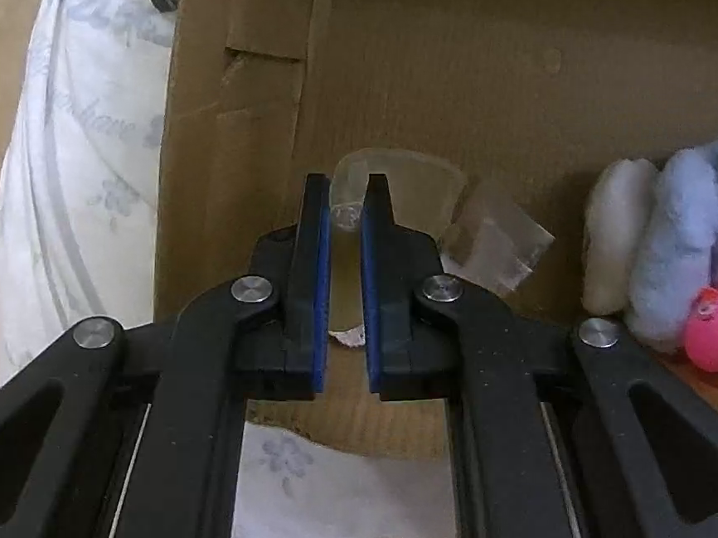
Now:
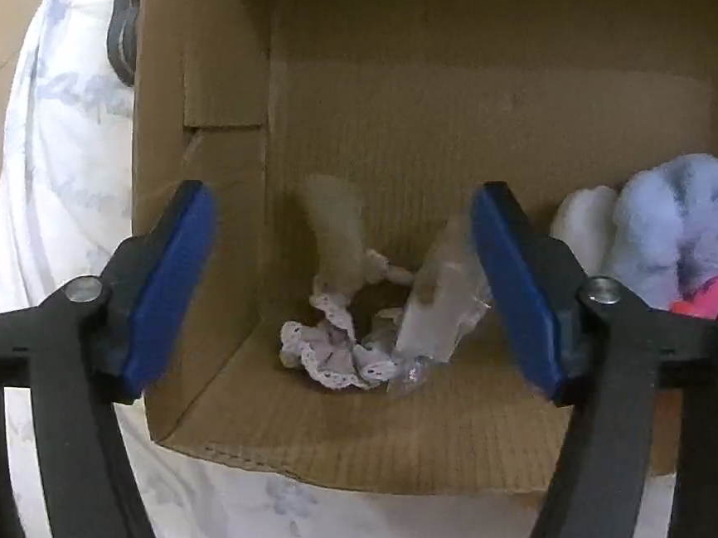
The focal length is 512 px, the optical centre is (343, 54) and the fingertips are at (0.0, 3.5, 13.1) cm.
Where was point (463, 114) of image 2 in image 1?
[507, 70]
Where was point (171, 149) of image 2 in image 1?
[210, 71]
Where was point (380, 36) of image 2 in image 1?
out of view
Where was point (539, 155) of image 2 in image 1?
[582, 119]
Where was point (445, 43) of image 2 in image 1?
out of view
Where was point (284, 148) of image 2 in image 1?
[321, 86]
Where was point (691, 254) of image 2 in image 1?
out of view
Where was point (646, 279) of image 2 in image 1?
[679, 260]
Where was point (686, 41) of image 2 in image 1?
out of view
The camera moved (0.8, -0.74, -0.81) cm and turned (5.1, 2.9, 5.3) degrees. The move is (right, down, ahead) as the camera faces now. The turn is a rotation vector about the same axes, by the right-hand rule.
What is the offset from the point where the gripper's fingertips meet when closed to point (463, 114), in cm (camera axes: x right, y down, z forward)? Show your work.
In image 1: (507, 70)
Lens distortion: too large to triangulate
Depth ≈ 21.0 cm
Right of the camera ≈ 5.1 cm
Down from the camera ≈ 2.5 cm
From the fingertips = (right, down, depth) − fingertips = (5.1, 2.5, 21.0) − (0.0, 3.5, 13.1) = (5.1, -1.0, 7.9) cm
Between the fingers? no
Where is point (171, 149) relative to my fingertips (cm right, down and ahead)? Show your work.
In image 1: (210, 71)
Lens distortion: too large to triangulate
Depth ≈ 13.7 cm
Right of the camera ≈ -4.9 cm
Down from the camera ≈ 2.7 cm
From the fingertips = (right, down, depth) − fingertips = (-4.9, 2.7, 13.7) − (0.0, 3.5, 13.1) = (-4.9, -0.8, 0.6) cm
Between the fingers? maybe
